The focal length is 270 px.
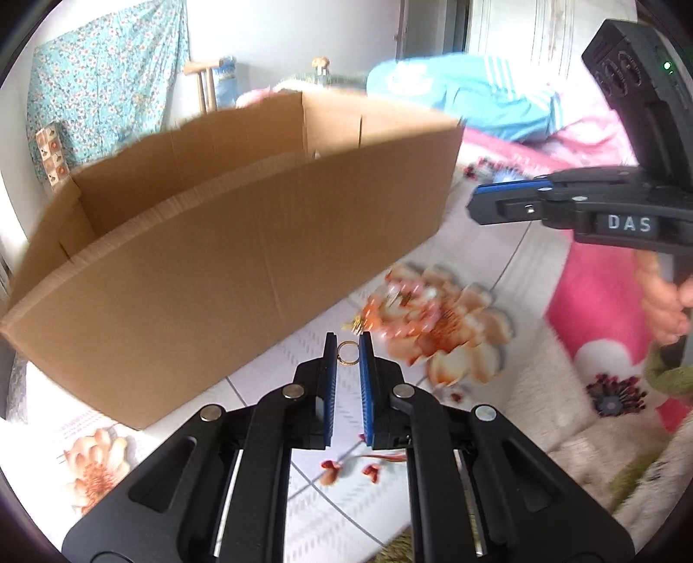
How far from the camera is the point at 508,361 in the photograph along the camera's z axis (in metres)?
0.155

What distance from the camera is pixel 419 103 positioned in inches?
22.47

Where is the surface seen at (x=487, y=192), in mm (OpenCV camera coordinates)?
(79, -48, 131)

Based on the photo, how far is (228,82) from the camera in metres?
1.358

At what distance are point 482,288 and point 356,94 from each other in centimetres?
22.3

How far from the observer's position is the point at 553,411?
0.164 metres

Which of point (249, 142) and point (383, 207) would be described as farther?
point (249, 142)

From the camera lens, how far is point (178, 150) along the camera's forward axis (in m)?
0.218

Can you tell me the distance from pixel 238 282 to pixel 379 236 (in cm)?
9.8

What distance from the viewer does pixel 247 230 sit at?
0.316 ft

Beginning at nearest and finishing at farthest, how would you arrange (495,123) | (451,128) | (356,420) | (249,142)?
(356,420) < (451,128) < (249,142) < (495,123)

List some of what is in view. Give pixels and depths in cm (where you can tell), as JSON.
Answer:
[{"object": "small gold ring", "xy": [348, 351]}, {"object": "open cardboard box", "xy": [242, 241], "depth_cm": 9.8}]

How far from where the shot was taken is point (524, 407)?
174 mm

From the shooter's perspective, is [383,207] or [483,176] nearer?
[383,207]

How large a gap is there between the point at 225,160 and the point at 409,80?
0.577 m

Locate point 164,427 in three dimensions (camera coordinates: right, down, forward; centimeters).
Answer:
(-11.3, 9.3, 11.5)

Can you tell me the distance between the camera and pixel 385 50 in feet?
6.422

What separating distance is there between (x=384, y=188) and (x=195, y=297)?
112mm
